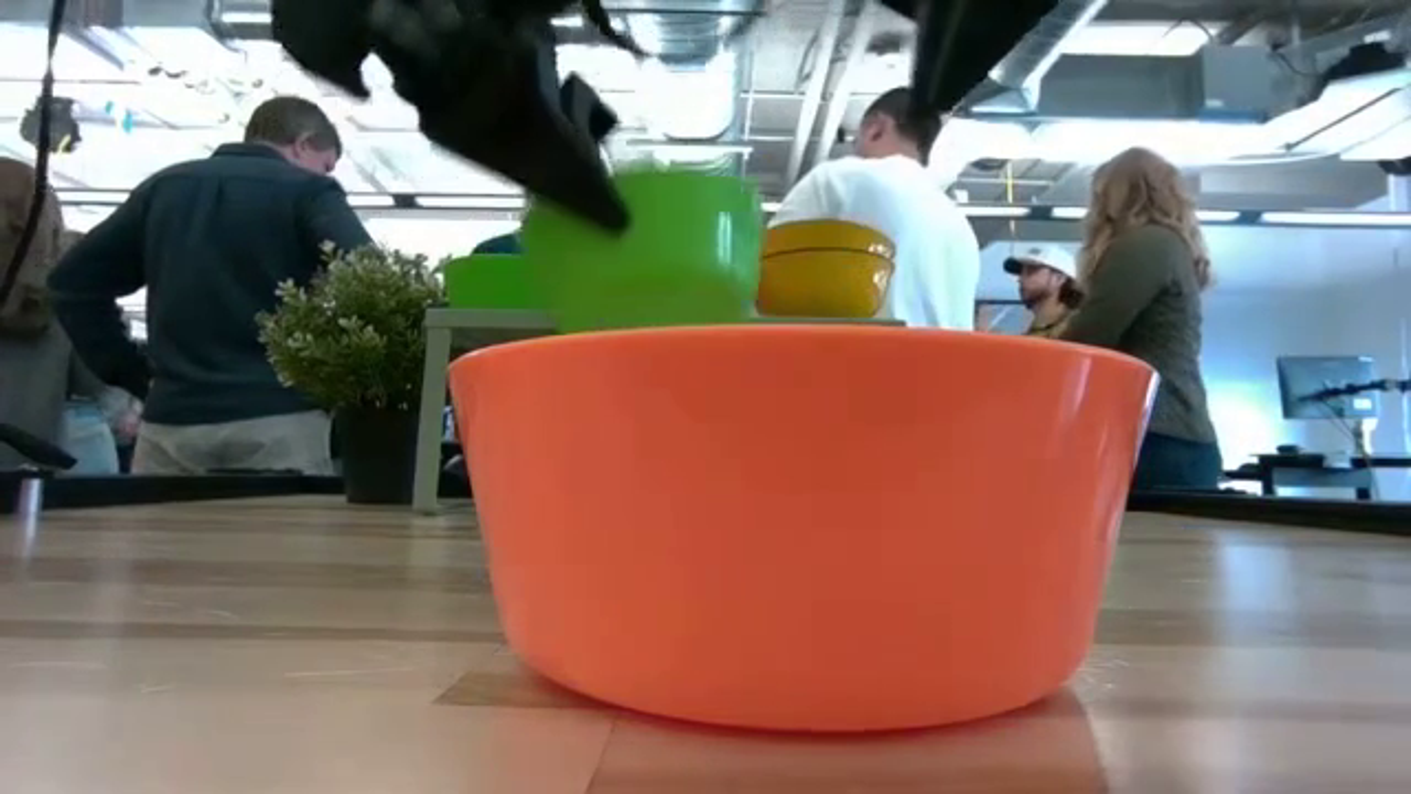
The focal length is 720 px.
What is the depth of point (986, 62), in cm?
31.4
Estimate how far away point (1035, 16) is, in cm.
30.6
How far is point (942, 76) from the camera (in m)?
0.315
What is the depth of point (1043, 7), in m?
0.304
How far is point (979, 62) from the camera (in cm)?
31.4
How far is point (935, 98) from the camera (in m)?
0.319
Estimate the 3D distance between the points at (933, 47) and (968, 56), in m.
0.035
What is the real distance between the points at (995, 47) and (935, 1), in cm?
4.9
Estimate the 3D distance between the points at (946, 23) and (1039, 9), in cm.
4.8
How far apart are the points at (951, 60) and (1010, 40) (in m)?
0.026
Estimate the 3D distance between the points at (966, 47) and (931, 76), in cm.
3.2
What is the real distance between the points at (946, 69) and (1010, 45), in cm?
2.8
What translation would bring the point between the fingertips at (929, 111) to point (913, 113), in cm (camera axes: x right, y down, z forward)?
-0.5, -0.3, 0.9
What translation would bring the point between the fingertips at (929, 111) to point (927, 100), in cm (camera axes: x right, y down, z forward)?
0.2, -0.9, 0.9
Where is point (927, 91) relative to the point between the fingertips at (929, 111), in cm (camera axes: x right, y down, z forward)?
0.1, -1.3, 0.8
